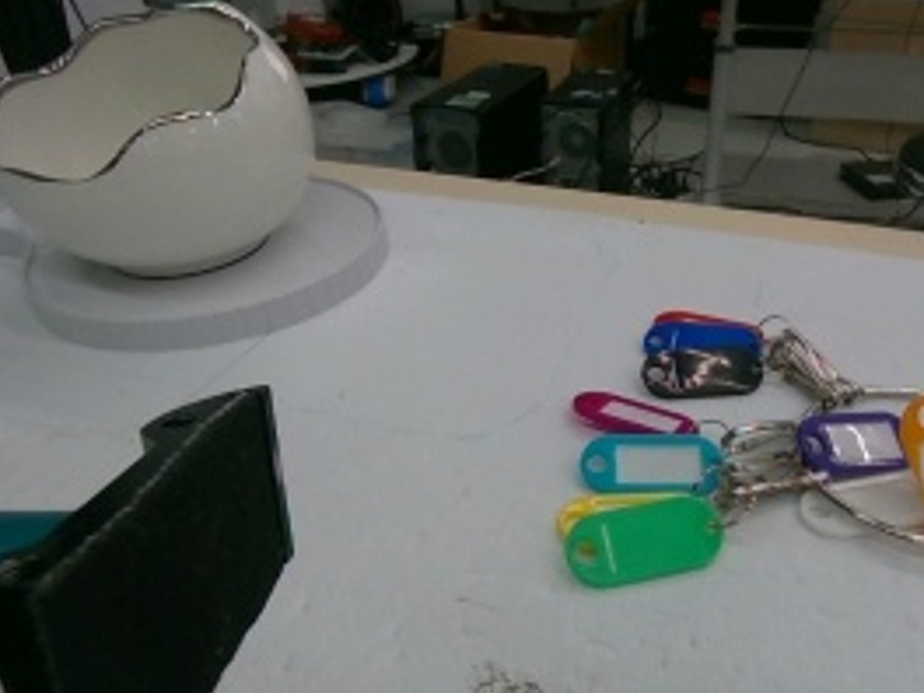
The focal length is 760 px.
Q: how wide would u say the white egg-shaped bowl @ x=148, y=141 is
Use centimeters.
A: 12.6 centimeters.
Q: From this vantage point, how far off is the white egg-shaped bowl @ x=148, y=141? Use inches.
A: 11.2 inches.
